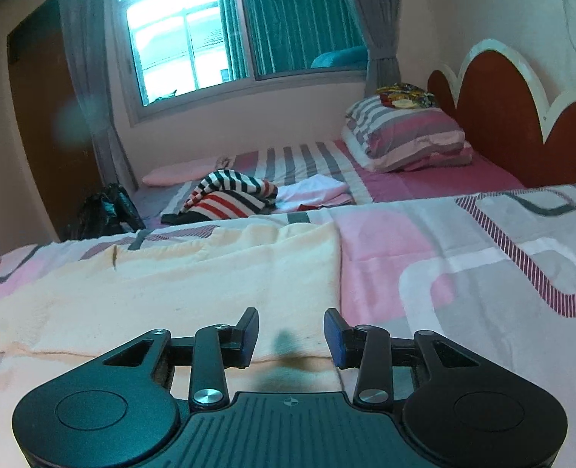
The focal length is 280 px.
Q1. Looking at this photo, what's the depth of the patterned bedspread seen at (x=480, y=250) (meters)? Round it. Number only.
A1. 0.24

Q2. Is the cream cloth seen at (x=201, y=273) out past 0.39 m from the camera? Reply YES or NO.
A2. NO

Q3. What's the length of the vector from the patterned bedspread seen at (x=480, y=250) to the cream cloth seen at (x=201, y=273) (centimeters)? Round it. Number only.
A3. 29

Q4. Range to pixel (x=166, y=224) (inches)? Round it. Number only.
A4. 38

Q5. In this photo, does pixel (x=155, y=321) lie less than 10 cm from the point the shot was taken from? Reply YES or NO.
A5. NO

